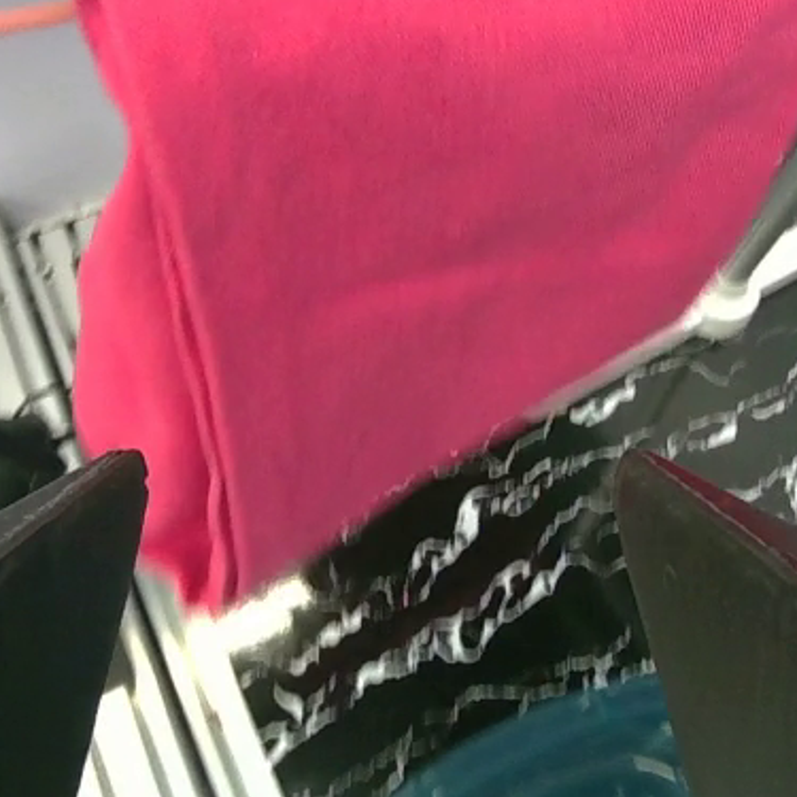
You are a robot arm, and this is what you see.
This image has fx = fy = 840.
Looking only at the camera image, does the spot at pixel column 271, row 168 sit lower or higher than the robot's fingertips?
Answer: Higher
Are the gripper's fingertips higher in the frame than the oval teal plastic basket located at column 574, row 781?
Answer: Yes
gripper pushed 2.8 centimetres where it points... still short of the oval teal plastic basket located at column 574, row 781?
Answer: Yes
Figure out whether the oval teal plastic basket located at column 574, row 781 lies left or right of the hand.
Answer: right
